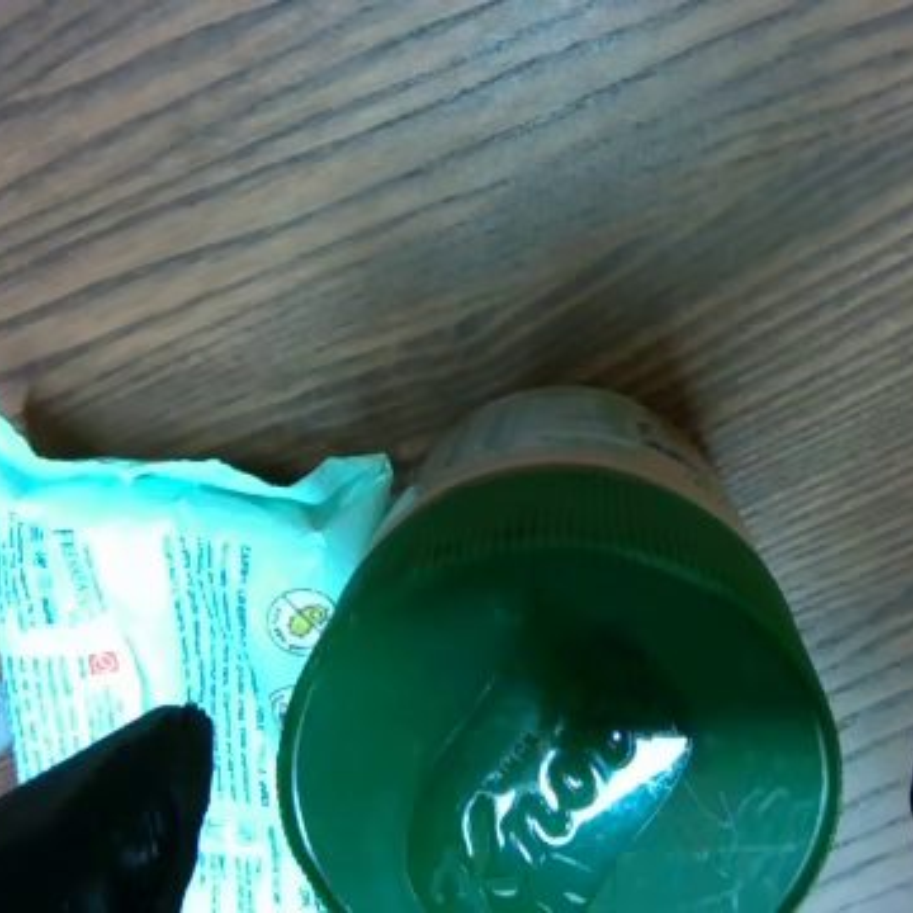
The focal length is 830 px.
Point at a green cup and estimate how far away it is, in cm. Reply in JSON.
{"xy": [561, 751], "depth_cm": 9.0}
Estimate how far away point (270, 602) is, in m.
0.149
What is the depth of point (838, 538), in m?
0.174
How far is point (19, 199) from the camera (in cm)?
15.8
